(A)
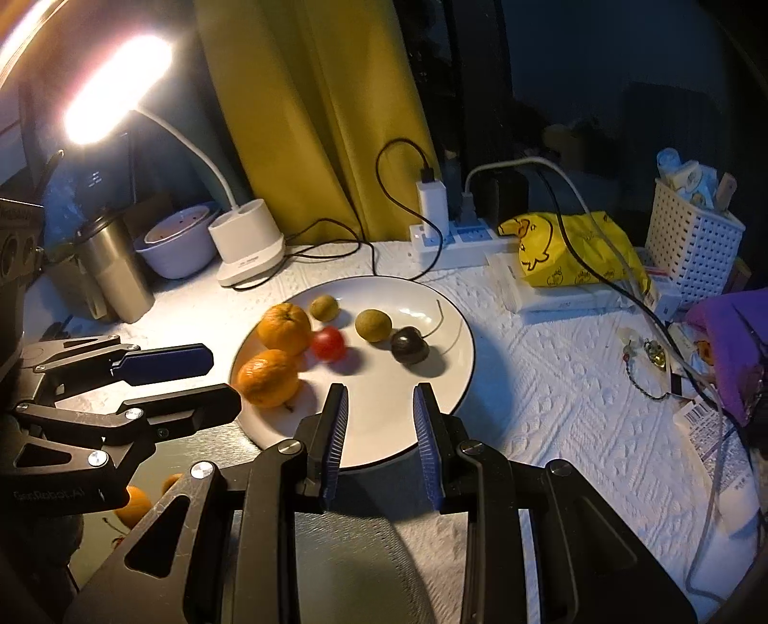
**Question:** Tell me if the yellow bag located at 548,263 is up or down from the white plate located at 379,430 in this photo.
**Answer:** Up

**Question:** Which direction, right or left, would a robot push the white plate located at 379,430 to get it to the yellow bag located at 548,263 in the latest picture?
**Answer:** Right

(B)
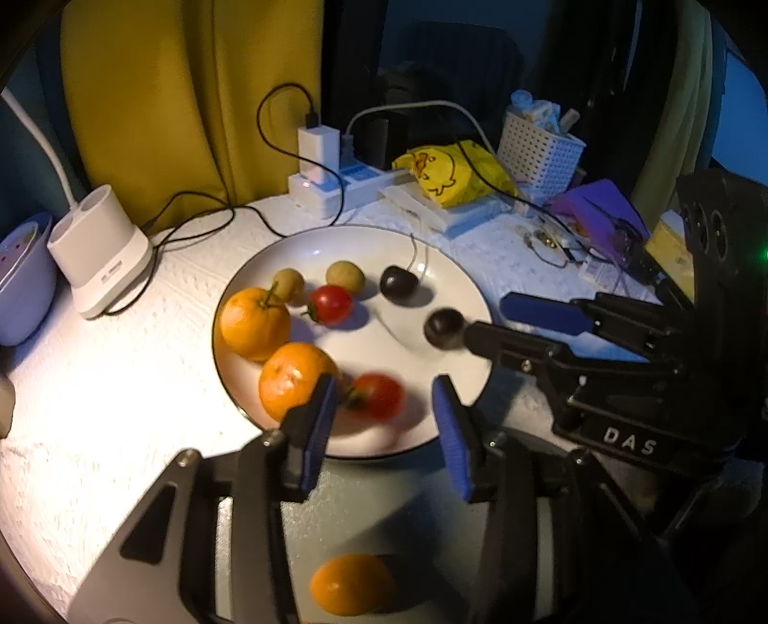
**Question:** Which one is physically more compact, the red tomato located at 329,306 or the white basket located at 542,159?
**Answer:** The red tomato

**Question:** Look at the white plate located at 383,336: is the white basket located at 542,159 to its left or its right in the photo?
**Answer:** Right

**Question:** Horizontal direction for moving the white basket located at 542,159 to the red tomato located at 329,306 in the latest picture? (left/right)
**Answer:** Left

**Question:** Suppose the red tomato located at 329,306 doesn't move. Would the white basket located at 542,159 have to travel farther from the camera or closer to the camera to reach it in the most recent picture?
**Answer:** Closer

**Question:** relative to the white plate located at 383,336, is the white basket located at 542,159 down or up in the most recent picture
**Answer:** Up

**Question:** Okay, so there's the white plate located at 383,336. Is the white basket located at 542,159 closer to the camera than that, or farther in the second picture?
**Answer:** Farther

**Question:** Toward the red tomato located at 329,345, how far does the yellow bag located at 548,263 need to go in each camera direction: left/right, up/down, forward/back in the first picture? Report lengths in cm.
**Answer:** 17.6 centimetres left; 6.5 centimetres down; 0.6 centimetres back

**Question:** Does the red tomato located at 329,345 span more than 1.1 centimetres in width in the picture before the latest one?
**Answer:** Yes

